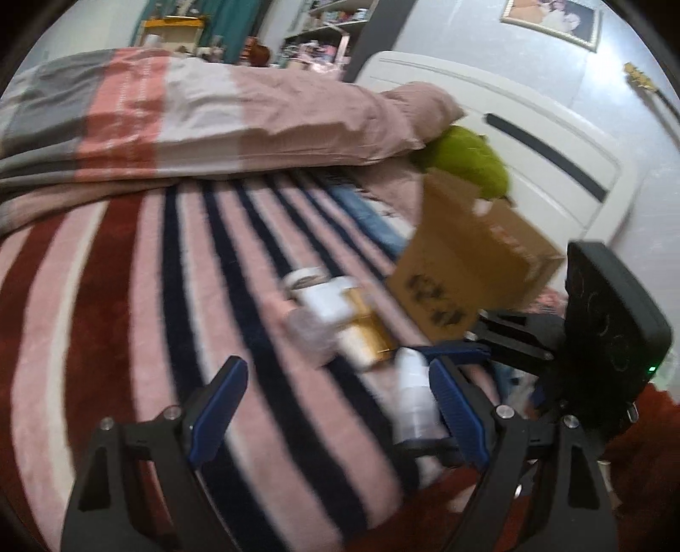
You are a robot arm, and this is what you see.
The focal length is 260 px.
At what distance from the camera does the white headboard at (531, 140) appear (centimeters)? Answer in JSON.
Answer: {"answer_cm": 59.7}
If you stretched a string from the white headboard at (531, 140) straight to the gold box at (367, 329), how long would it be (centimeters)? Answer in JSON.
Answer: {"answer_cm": 89.2}
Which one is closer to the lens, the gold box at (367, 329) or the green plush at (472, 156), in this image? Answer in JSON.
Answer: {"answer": "gold box"}
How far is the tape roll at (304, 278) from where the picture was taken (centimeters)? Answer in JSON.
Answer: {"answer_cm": 26.8}
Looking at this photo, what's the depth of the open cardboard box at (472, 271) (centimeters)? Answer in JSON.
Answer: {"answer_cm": 23.6}
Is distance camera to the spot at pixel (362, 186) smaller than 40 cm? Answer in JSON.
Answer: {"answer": false}
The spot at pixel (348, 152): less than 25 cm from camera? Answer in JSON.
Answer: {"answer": false}
